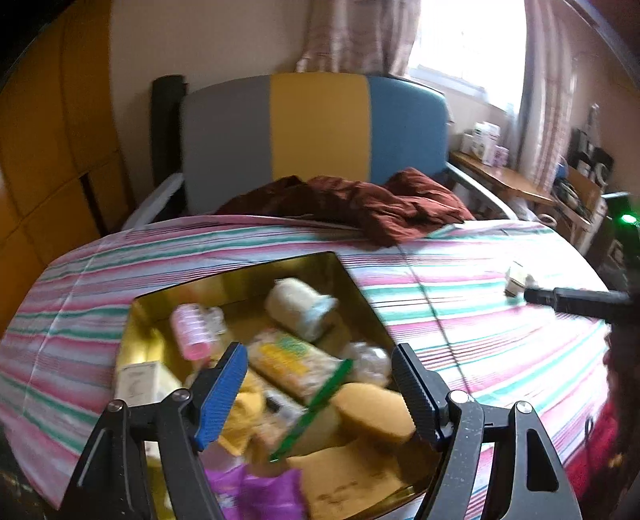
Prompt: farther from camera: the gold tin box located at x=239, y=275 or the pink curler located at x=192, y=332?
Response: gold tin box

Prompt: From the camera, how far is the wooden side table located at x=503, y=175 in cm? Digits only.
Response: 89.9

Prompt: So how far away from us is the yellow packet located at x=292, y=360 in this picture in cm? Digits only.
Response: 22.6

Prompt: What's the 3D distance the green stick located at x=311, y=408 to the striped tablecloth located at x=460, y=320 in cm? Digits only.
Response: 23.4

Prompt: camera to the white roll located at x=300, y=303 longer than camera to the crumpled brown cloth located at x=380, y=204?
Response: Nope

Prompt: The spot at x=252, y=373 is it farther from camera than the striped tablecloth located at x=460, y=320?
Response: Nope

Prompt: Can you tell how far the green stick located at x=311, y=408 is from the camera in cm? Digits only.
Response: 19.8

